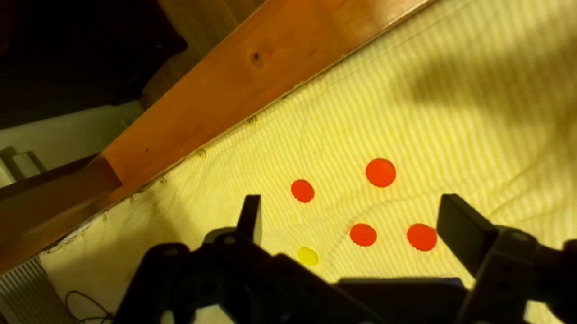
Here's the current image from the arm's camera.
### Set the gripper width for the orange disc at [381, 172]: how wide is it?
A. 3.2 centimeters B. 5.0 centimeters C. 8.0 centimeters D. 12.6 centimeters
A

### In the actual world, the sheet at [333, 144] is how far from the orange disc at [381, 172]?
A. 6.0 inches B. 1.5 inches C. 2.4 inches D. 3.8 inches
C

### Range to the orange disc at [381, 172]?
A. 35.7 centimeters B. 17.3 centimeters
A

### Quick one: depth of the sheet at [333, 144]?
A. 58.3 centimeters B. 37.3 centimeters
B

